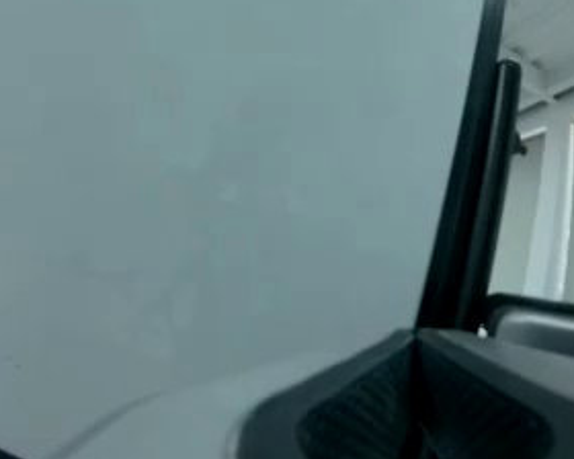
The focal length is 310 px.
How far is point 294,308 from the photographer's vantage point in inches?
5.70

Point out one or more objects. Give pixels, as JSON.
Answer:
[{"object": "whiteboard", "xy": [103, 68]}]

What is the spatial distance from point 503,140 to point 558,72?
2.682 m

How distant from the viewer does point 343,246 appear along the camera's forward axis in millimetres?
146

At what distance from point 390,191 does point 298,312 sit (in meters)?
0.074

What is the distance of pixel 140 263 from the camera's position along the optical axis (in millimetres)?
133

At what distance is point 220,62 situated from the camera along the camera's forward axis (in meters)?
0.131

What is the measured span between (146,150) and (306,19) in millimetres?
98

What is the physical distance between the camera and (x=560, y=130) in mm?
1727

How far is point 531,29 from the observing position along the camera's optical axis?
1.396 metres

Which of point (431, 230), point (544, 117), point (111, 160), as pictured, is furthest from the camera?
point (544, 117)

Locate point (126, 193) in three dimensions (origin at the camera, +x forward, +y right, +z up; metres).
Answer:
(0.137, -0.070, 0.014)

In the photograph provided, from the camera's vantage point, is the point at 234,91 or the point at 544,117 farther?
the point at 544,117

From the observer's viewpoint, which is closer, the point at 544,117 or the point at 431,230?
the point at 431,230

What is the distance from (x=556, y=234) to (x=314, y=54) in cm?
243.6

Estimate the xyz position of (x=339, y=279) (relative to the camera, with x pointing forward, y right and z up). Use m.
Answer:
(0.147, 0.024, -0.024)

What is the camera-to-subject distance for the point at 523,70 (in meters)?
1.732

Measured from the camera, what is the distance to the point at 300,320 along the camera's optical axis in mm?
146
